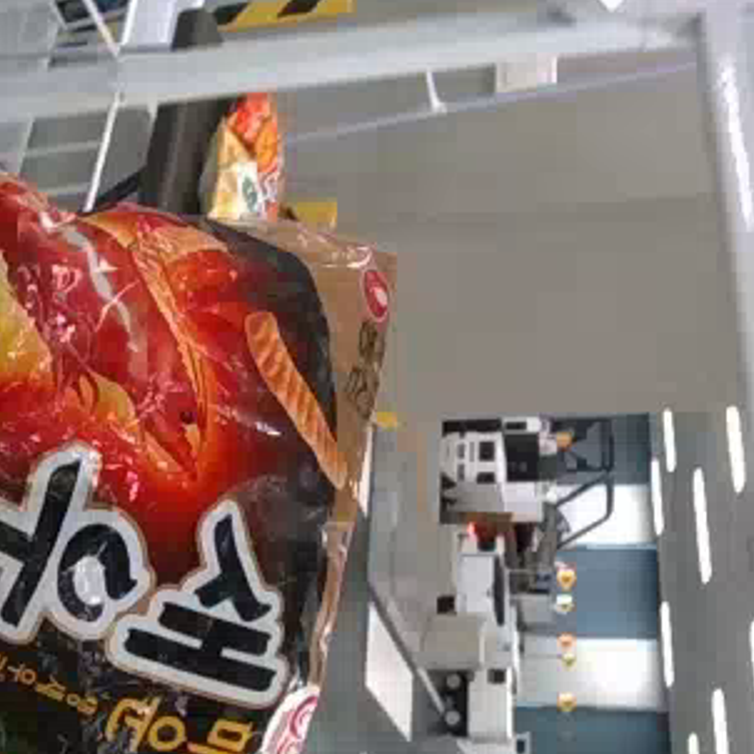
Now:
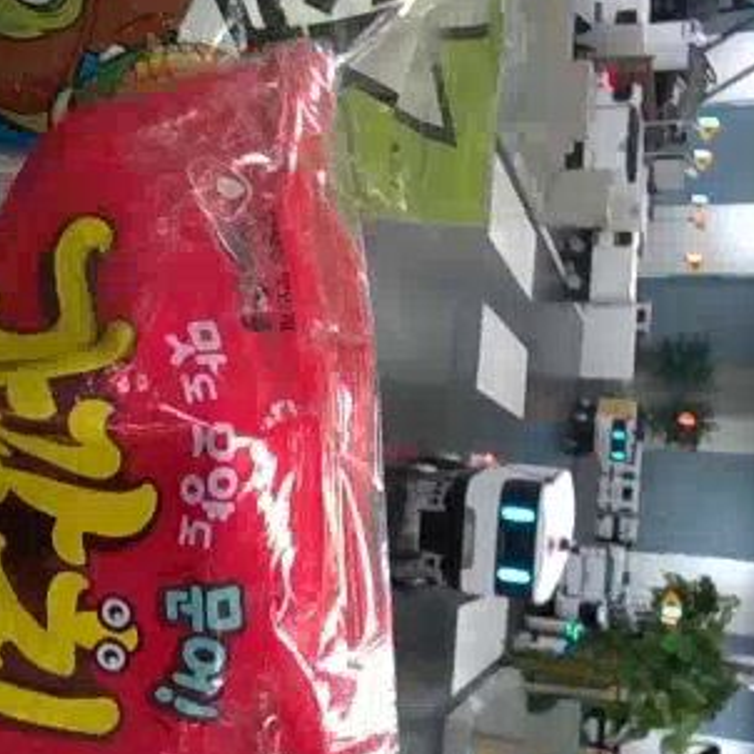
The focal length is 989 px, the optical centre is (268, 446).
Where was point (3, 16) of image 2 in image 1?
out of view
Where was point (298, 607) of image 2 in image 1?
out of view
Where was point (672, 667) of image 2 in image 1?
out of view
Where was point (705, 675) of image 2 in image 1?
out of view
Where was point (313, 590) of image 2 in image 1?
out of view
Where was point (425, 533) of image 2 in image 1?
out of view
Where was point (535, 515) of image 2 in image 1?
out of view
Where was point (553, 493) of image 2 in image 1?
out of view
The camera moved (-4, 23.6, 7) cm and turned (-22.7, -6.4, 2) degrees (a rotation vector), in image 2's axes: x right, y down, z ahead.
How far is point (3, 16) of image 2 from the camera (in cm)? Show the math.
Match in image 1: out of view, so can't triangulate
Depth by eye: about 20.8 cm
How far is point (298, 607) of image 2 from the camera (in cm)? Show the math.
Match in image 1: out of view, so can't triangulate
Depth by eye: about 14.8 cm
